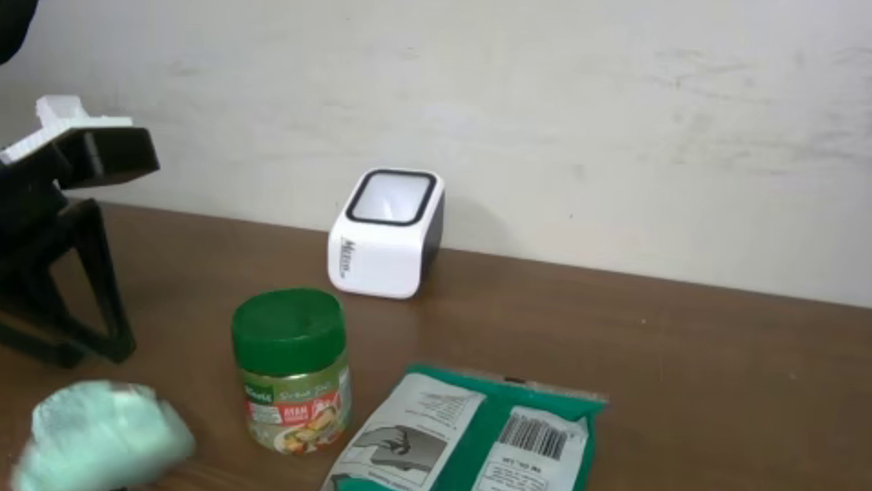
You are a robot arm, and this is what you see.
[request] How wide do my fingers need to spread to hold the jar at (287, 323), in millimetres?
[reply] For the jar at (287, 323), the width is 61 millimetres.
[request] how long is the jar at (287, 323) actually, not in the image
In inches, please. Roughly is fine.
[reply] The length of the jar at (287, 323) is about 4 inches.
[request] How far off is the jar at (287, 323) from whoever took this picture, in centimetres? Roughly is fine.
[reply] From where the picture was taken, the jar at (287, 323) is about 34 centimetres away.
